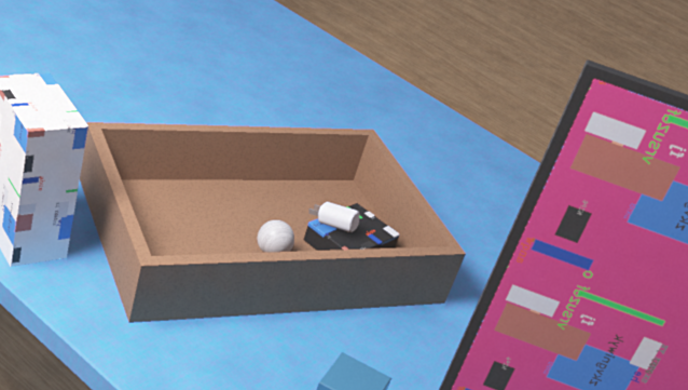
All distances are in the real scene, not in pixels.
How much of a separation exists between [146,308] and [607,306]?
469mm

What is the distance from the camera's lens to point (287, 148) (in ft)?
4.321

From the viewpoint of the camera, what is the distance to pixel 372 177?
134.9cm

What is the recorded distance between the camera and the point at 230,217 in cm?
124.4

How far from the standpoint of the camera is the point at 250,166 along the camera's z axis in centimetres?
131.2

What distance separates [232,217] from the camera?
49.03 inches

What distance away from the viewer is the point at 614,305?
80.5 centimetres

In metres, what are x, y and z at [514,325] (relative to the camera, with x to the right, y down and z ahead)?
(0.136, 0.104, 0.834)

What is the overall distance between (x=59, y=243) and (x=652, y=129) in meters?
0.631

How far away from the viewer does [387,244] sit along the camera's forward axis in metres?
1.256

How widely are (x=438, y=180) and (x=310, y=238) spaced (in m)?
0.291

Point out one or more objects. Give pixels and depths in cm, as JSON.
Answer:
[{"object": "charger", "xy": [336, 216], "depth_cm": 121.6}, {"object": "box", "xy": [31, 167], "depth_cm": 100.8}, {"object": "ball", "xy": [275, 237], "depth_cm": 117.6}]

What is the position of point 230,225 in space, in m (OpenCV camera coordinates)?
(-0.135, 0.036, 1.231)

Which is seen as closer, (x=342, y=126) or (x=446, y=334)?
(x=446, y=334)

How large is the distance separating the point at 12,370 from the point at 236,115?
71.5 centimetres

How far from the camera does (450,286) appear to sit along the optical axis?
1.212 meters
